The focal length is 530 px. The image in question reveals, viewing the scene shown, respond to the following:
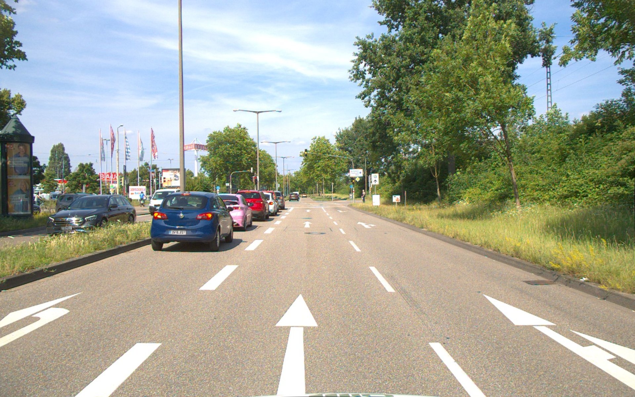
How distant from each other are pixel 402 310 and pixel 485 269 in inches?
179

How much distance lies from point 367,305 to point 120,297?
3585 millimetres

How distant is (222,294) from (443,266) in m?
5.17

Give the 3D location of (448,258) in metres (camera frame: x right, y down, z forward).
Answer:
(2.99, 1.43, 12.68)

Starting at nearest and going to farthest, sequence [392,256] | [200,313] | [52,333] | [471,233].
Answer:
1. [52,333]
2. [200,313]
3. [392,256]
4. [471,233]

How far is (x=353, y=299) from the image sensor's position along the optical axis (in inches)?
304

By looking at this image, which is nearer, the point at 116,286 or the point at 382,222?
the point at 116,286

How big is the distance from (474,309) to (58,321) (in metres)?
5.16

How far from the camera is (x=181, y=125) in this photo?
23.6 m

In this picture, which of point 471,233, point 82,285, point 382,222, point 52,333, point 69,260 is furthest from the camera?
point 382,222

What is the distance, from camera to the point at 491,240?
1378cm

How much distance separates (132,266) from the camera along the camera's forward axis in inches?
427

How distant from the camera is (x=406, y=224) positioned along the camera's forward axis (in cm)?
2452

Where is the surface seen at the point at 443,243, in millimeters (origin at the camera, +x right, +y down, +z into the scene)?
(3696, 1421, 16302)

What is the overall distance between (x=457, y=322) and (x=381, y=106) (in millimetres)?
38061

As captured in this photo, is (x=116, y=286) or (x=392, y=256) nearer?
(x=116, y=286)

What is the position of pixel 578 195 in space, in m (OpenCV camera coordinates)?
(10.14, 0.00, 21.15)

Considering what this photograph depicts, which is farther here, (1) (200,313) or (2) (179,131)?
(2) (179,131)

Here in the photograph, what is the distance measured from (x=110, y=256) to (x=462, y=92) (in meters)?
14.1

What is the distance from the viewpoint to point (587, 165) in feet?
77.3

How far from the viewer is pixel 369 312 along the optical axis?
6.98 m

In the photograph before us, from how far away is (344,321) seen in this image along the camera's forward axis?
648 centimetres

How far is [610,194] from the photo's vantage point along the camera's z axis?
58.3ft
